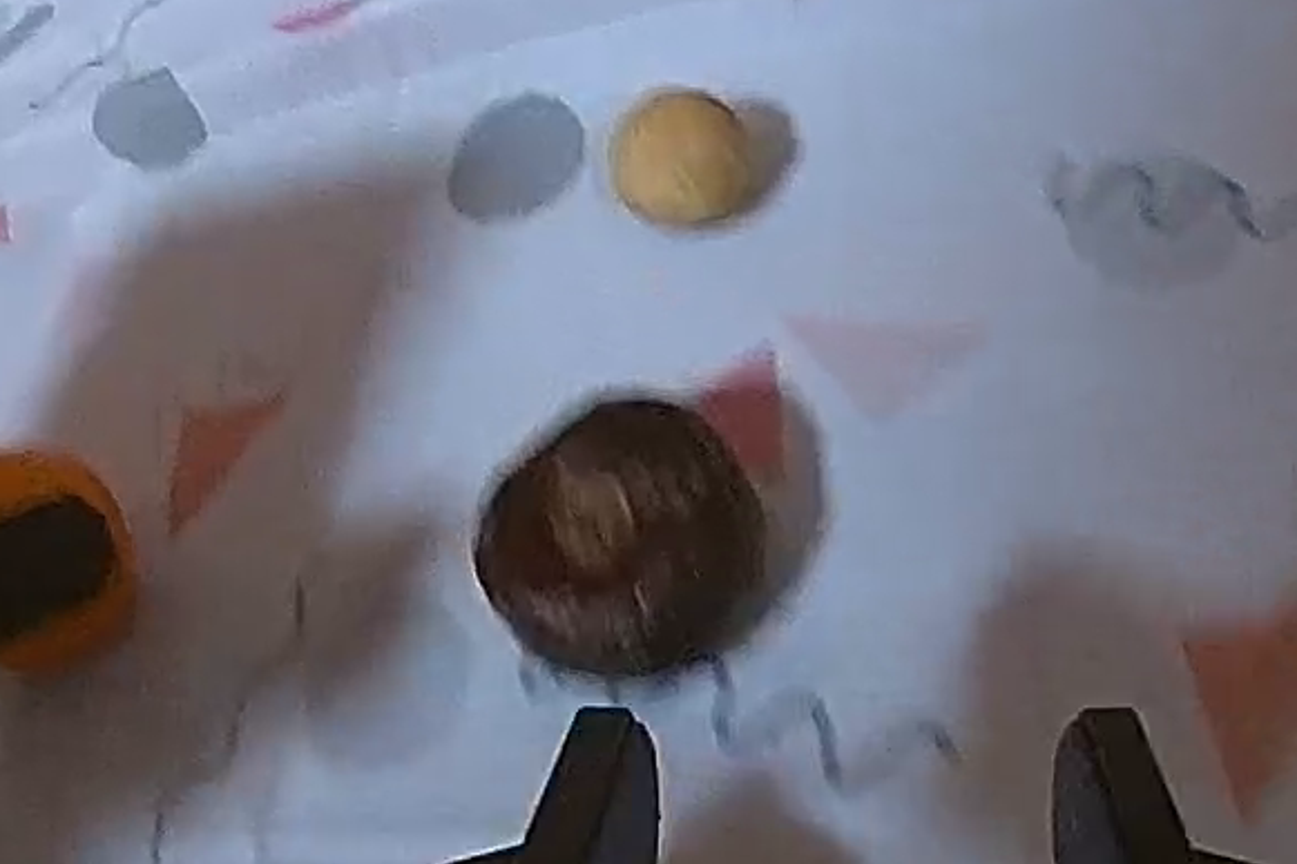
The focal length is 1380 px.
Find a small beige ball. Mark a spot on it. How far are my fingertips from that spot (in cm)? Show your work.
Where the fingertips would meet: at (862, 753), depth ~ 12.9 cm
Small beige ball: at (677, 155), depth ~ 24.2 cm
Forward = object depth - fingertip depth = 24.2 - 12.9 = 11.3 cm
Right of the fingertips ~ -3.2 cm
Down from the fingertips ~ -7.6 cm
Straight-line distance = sqrt(forward**2 + right**2 + down**2) = sqrt(11.3**2 + (-3.2)**2 + (-7.6)**2) = 14.0 cm
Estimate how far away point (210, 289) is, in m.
0.272
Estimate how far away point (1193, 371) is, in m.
0.211
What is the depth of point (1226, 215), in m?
0.228
